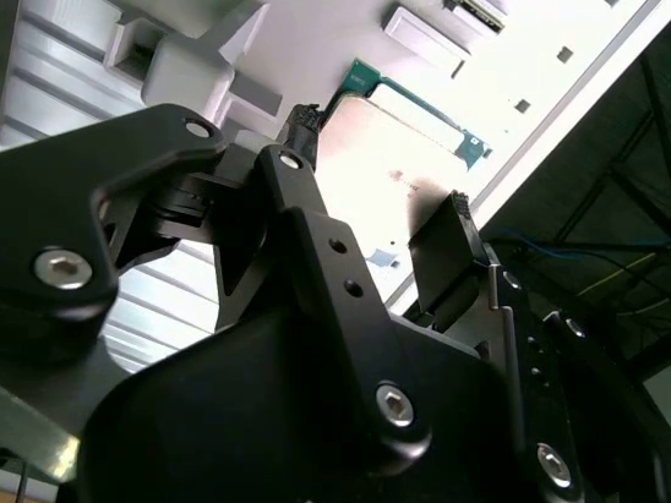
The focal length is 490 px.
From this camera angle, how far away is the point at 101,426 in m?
0.056

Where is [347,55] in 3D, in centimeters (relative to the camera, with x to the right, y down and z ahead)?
(0.8, -12.6, 31.5)

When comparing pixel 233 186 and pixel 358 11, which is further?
pixel 358 11

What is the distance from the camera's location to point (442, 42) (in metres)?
0.303

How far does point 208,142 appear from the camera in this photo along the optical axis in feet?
0.344

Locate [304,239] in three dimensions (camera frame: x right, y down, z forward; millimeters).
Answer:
(-6, -2, 88)

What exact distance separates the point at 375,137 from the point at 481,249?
1.75 inches

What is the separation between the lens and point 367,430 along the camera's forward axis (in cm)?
6.2

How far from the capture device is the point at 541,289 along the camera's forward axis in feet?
4.751

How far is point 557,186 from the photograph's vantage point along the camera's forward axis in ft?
4.189

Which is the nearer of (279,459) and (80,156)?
(279,459)

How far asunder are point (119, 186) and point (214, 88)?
4.78 inches

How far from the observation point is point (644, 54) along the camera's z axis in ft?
3.553

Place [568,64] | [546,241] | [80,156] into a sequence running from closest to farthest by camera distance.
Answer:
[80,156] < [568,64] < [546,241]

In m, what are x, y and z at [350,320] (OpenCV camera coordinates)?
(0.002, 0.011, 0.076)

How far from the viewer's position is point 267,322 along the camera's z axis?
0.080 m

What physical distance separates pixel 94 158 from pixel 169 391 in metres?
0.045

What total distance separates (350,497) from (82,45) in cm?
35.2

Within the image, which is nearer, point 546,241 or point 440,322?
point 440,322

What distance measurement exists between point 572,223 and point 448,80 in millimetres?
1152

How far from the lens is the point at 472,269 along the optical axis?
13.3 cm

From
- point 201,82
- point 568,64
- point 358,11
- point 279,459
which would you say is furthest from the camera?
point 568,64

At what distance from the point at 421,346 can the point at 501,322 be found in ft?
0.075
